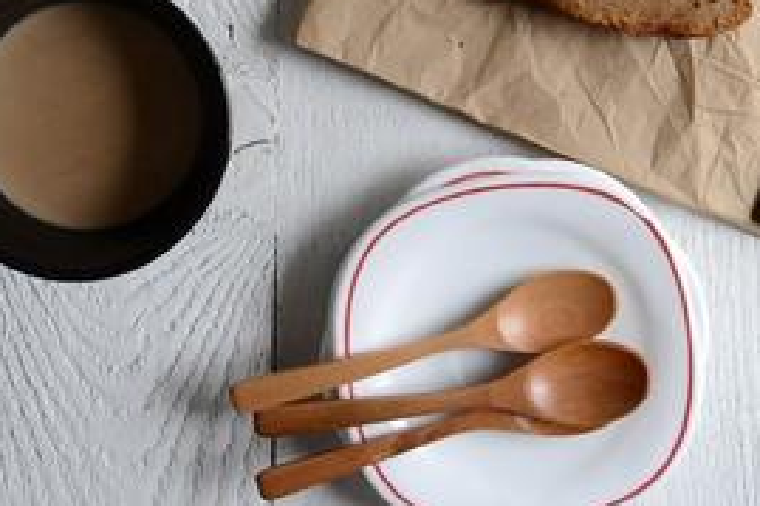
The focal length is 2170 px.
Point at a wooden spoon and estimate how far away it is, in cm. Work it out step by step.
Location: (512, 391)
Edge pixels: (258, 425), (645, 374)
Apparent size = √((645 - 258)² + (425 - 374)²) = 390 px
Actual size ≈ 14.2 cm
Distance from the camera = focal length · actual size / apparent size = 2170 · 14.2 / 390 = 79.0 cm
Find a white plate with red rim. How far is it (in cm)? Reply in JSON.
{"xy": [473, 272], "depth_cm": 80.1}
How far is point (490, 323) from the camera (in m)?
0.79
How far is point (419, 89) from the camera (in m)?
0.81
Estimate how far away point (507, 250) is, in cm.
79.9
